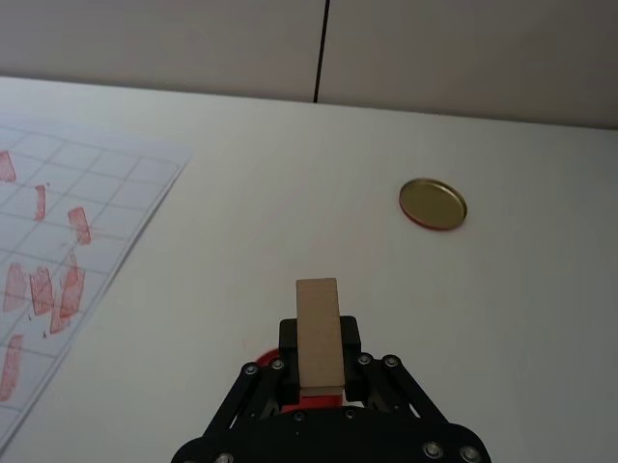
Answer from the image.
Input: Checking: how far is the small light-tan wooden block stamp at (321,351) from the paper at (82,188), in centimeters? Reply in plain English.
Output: The distance is about 28.8cm.
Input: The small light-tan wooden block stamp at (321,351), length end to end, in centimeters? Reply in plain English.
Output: About 4.8cm, I think.
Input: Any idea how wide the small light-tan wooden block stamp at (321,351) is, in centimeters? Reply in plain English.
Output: Probably around 1.8cm.
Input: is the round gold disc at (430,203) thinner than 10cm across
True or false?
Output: true
